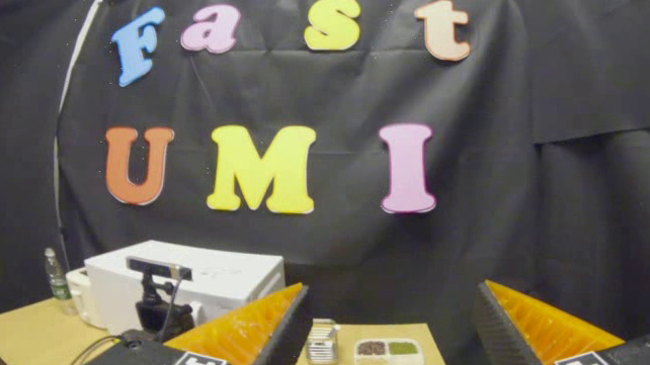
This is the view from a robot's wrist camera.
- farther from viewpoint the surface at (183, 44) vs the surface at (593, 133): The surface at (183, 44).
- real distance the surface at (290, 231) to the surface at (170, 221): 43.7 centimeters.
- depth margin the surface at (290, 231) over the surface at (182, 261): 26.1 centimeters.
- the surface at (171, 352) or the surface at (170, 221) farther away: The surface at (170, 221).
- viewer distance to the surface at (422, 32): 98.0 centimeters.
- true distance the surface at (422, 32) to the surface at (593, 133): 68.4 centimeters.
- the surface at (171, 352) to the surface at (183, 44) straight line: 127.5 centimeters.
